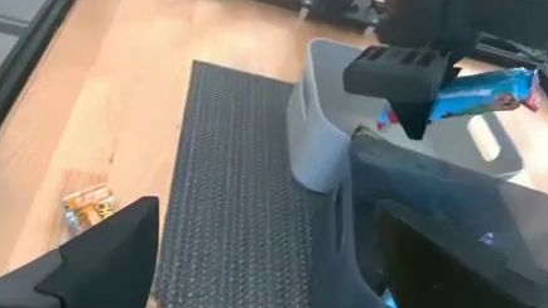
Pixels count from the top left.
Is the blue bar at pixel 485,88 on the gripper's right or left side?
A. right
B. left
A. right
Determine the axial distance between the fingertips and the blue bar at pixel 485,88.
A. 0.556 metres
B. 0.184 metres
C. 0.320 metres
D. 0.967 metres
B. 0.184 metres
